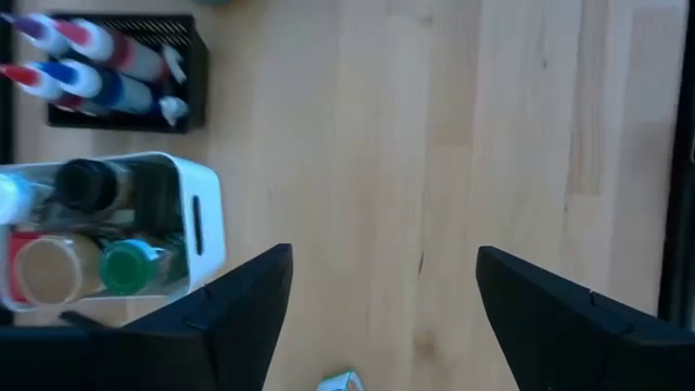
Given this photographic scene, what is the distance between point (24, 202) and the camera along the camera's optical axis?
29.6 centimetres

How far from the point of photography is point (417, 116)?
36.1 centimetres

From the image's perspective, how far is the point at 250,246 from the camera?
1.262 feet

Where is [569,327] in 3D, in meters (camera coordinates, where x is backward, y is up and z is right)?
(-0.066, -0.024, 0.042)

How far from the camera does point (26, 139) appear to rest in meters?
0.41

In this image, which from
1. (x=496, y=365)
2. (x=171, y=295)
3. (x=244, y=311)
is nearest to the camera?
(x=244, y=311)

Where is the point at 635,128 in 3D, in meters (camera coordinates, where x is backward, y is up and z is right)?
(-0.340, 0.069, 0.279)

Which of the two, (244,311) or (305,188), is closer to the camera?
(244,311)

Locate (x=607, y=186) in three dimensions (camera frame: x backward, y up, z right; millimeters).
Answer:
(-345, 13, 255)

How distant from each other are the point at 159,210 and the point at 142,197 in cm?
1.9

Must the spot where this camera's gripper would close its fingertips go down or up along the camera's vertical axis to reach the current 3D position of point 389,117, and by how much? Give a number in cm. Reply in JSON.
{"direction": "up", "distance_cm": 10.3}

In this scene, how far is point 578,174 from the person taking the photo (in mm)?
347

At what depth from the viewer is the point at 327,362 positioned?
38.1 cm

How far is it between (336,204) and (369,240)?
0.170ft

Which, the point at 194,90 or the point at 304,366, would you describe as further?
the point at 304,366

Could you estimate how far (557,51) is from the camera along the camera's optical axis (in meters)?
0.34

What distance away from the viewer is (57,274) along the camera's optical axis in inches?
11.10

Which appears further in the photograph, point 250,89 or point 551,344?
point 250,89

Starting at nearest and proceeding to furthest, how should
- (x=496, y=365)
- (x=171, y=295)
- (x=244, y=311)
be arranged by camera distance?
(x=244, y=311), (x=171, y=295), (x=496, y=365)

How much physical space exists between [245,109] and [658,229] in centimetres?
43.7

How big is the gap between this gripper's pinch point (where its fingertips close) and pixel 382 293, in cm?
27.5

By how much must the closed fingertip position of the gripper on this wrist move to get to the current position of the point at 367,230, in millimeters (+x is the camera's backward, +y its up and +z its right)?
(-261, -14, 8)

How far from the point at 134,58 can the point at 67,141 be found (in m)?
0.16

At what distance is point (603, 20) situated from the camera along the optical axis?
340 millimetres

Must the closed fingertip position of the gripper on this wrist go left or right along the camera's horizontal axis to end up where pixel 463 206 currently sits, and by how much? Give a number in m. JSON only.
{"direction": "right", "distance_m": 0.105}

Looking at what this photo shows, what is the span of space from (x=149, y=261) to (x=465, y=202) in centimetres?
29.3

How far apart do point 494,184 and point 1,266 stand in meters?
0.47
